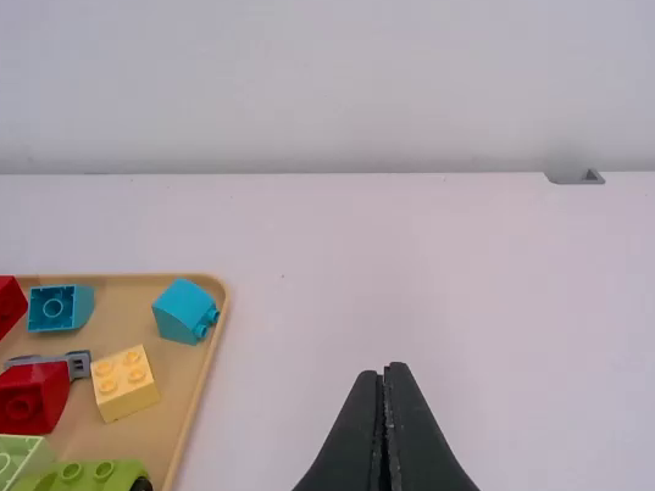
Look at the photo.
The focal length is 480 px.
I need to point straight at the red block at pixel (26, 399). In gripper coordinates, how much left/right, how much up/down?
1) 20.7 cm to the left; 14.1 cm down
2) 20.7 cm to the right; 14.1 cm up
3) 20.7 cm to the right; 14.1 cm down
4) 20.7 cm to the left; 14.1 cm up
1) 20.7 cm to the left; 14.1 cm down
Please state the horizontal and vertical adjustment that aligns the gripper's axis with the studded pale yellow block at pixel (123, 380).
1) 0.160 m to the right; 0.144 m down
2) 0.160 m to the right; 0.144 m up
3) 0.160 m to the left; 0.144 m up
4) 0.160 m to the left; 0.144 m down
4) 0.160 m to the left; 0.144 m down
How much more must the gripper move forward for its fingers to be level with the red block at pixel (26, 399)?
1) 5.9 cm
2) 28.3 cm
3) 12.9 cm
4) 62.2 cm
3) 12.9 cm
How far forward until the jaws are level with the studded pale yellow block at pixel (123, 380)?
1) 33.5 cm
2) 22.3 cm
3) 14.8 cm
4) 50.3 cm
3) 14.8 cm
